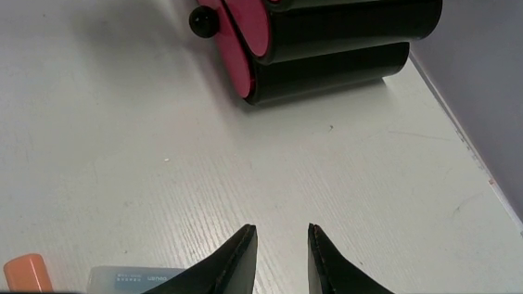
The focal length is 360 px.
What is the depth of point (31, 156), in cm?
30.1
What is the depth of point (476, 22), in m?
0.44
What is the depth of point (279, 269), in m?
0.33
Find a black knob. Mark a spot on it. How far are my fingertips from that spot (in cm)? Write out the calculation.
Where the fingertips would meet: at (281, 234), depth ≈ 14.9 cm
Black knob: at (202, 17), depth ≈ 35.7 cm
Forward = object depth - fingertip depth = 35.7 - 14.9 = 20.8 cm
Right of the fingertips ≈ -8.7 cm
Down from the fingertips ≈ -19.1 cm
Distance = √(forward² + right² + down²) = √(20.8² + (-8.7)² + (-19.1)²) = 29.5 cm
